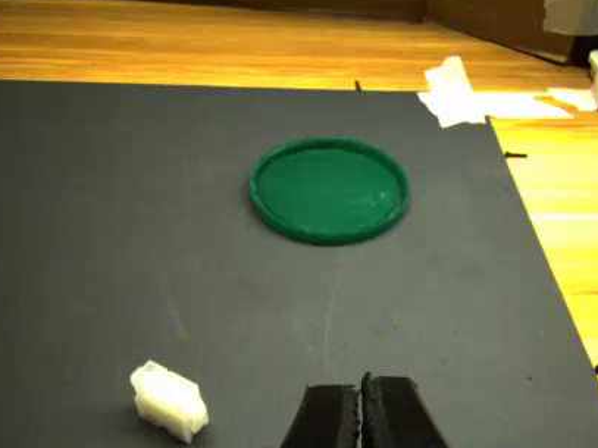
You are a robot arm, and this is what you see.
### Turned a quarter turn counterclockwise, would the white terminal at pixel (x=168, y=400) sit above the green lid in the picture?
no

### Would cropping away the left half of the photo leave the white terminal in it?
no

